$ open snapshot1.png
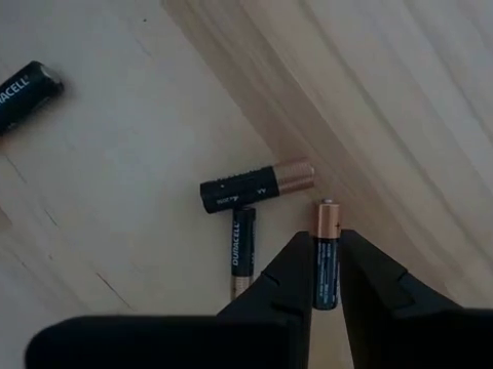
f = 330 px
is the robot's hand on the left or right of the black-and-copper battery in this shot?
Right
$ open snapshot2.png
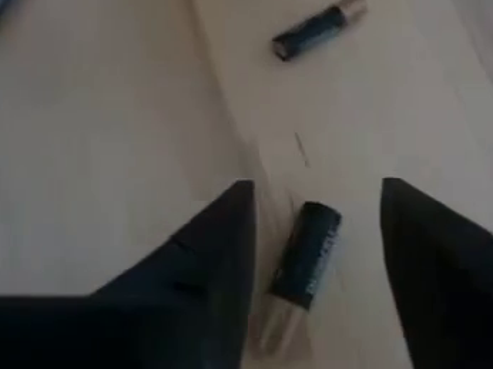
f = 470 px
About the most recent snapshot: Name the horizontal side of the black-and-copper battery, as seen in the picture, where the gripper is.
Left
